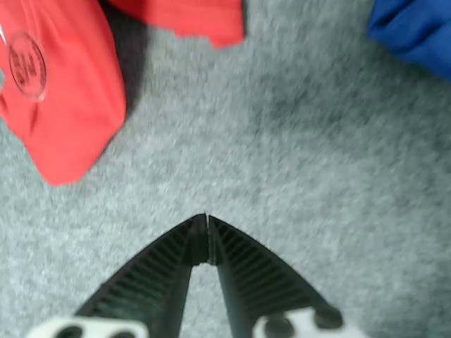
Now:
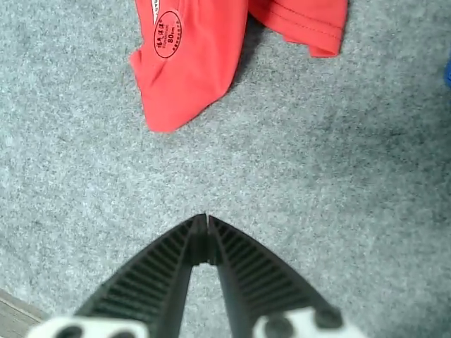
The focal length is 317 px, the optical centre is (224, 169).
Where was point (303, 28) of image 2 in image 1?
[191, 19]
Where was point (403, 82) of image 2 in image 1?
[330, 53]
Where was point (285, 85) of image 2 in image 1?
[194, 91]
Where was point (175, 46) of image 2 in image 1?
[42, 77]
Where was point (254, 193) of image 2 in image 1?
hidden
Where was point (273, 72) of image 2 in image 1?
[175, 77]
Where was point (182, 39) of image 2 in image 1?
[48, 65]
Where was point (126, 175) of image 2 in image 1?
[47, 239]
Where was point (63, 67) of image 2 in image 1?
out of view
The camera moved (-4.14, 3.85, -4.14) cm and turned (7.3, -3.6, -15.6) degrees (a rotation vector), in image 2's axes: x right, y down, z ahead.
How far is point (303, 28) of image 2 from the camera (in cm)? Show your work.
Match in image 1: (191, 19)
Lens distortion: small
With the camera's turn undone = (191, 19) rotated by (-7.3, 3.6, 15.6) degrees = (246, 65)
Parallax in x = 246 - 303 = -57 px
Pixels from centre = 246 - 224 = 22 px
Depth = (focal length × move right - pixels from centre × move ahead) / parallax = (317 × (-4.14) - 22 × (-4.14)) / (-57) = (-1312.38 - (-91.08)) / (-57) = -1221.3 / (-57) = 21.4 cm
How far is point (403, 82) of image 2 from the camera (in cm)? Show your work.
Match in image 1: (330, 53)
Lens distortion: small
With the camera's turn undone = (330, 53) rotated by (-7.3, 3.6, 15.6) degrees = (371, 129)
Parallax in y = 129 - 82 = 47 px
Pixels from centre = 129 - 169 = -40 px
Depth = (focal length × move down - pixels from centre × move ahead) / parallax = (317 × 3.85 - (-40) × (-4.14)) / 47 = (1220.45 - 165.6) / 47 = 1054.85 / 47 = 22.4 cm
